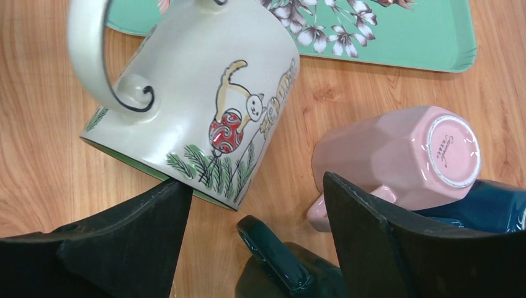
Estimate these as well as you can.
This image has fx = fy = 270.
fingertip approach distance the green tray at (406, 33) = 24 centimeters
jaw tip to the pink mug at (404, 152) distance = 10 centimeters
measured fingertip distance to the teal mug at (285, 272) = 6 centimeters
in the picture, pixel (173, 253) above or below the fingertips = below
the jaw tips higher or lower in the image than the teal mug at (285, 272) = higher
